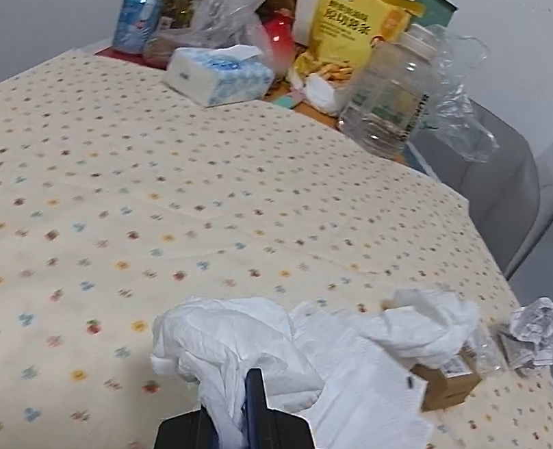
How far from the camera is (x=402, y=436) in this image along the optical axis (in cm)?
18.5

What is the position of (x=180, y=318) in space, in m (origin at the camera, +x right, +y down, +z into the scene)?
(-0.031, 0.030, 0.130)

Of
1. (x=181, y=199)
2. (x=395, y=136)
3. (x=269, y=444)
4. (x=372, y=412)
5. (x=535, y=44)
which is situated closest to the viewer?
(x=269, y=444)

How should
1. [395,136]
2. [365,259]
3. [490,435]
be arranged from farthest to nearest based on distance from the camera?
[395,136], [365,259], [490,435]

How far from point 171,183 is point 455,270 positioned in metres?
0.325

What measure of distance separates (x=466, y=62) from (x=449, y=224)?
33.1 cm

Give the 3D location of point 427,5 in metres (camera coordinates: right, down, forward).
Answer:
(0.380, -0.544, 0.893)

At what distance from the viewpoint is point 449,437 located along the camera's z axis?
0.799 feet

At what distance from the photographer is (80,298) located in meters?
0.216

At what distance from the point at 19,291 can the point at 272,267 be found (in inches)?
7.04

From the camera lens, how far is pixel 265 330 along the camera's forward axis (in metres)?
0.140

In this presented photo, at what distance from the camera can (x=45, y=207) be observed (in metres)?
0.265

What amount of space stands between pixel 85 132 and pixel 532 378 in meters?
0.505

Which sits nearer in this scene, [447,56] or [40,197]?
[40,197]

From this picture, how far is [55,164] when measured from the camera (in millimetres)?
311

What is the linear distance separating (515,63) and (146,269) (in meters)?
1.197

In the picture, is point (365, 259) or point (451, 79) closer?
point (365, 259)

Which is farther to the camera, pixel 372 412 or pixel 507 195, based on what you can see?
pixel 507 195

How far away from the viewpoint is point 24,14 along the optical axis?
920 mm

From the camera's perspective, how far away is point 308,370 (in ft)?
0.459

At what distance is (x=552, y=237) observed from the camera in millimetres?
1231

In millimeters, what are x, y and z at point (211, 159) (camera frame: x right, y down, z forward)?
(-64, -66, 421)

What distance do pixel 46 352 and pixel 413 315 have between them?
219mm
